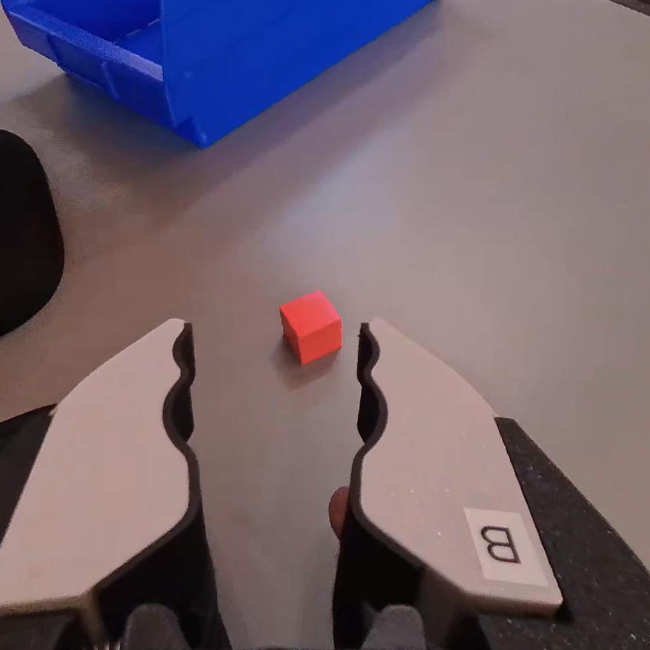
### distance from camera to the small red cube located at (310,324)? Reply in plain English.
7.9 inches or so.

### I'd like the distance from the camera to the grey table located at (580,248). Reply in plain English.
It's about 9.8 inches away.

### Depth to the spot at pixel (85,257), please. Reply in plain English.
Maybe 10.4 inches.

### Estimate the real-world distance between the small red cube located at (310,324) and the grey table located at (580,248). Reply in plain English.
Roughly 5.6 inches in a straight line.

### The spot at pixel (175,56) nearer to the lens than the spot at pixel (572,85)? Write 1 for yes and 0 for no.
1

### The spot at pixel (635,405): how much farther than the spot at pixel (406,513)? Reply in plain English.
4.9 inches behind.

### how far apart the spot at pixel (635,405) and the spot at pixel (406,513)
Reply in plain English.
Around 6.4 inches, point to point.

### is the camera less than 19 inches away from the spot at pixel (308,204)
Write 1 for yes and 0 for no.
1

